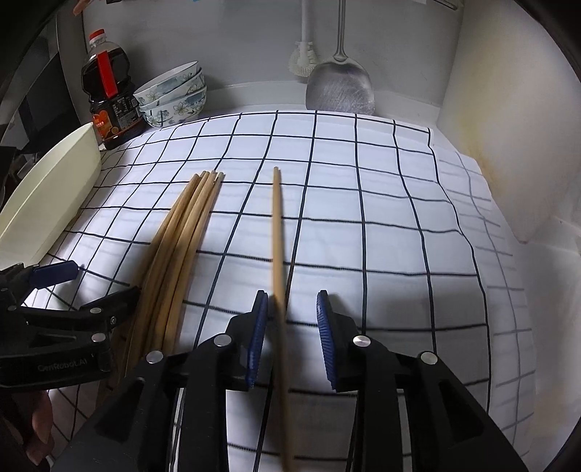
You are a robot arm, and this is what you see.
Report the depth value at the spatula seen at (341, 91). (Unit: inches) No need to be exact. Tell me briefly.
Relative to the camera, the spatula seen at (341, 91) sits at a depth of 9 inches.
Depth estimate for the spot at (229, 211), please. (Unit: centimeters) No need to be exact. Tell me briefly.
Looking through the camera, the spot at (229, 211) is about 17 centimeters away.
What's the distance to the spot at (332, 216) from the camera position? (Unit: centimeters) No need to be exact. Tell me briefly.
The estimated depth of the spot at (332, 216) from the camera is 17 centimeters.
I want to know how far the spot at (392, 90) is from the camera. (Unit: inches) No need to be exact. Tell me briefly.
The distance from the camera to the spot at (392, 90) is 11 inches.
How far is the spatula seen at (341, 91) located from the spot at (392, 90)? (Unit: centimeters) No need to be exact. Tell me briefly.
The Euclidean distance from the spatula seen at (341, 91) to the spot at (392, 90) measures 14 centimeters.
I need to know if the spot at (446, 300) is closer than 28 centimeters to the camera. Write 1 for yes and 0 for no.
1
